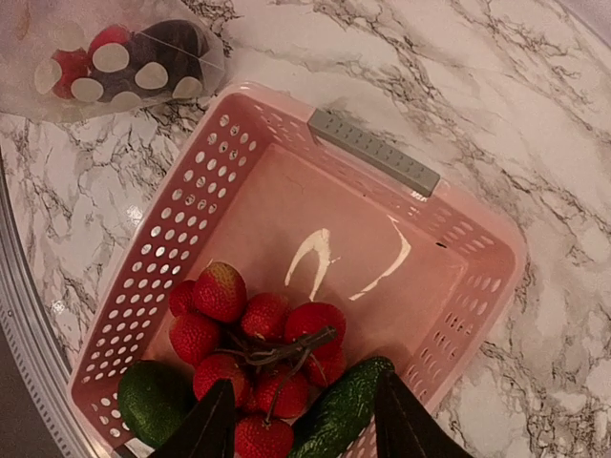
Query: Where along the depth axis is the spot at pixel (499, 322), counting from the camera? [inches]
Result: 8.4 in
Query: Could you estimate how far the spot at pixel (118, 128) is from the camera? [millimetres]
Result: 329 mm
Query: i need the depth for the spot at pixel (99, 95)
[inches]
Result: 9.0 in
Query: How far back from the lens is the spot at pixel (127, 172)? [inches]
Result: 12.4 in
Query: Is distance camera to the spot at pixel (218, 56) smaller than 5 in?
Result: no
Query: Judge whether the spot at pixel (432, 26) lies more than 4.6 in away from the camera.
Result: yes
